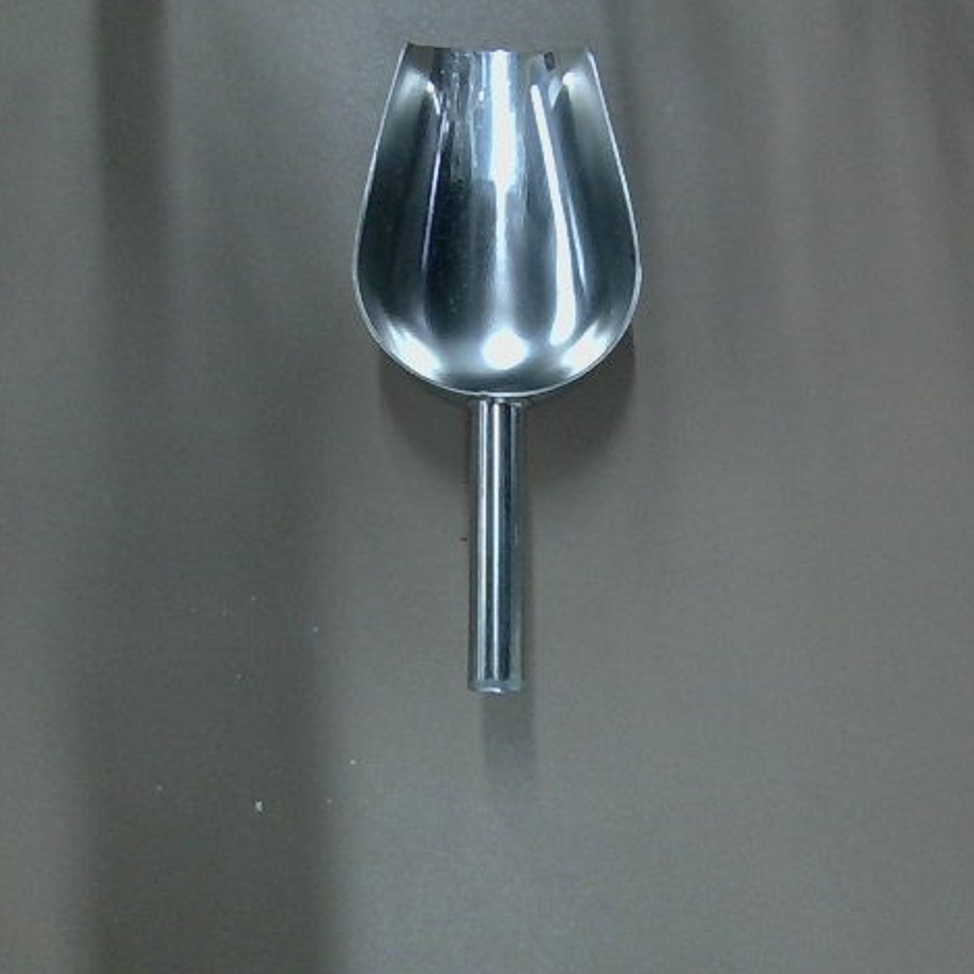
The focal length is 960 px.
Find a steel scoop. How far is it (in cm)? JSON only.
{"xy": [495, 258], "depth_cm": 33.5}
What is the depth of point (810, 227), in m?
0.367
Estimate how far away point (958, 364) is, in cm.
36.6
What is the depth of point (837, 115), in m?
0.370
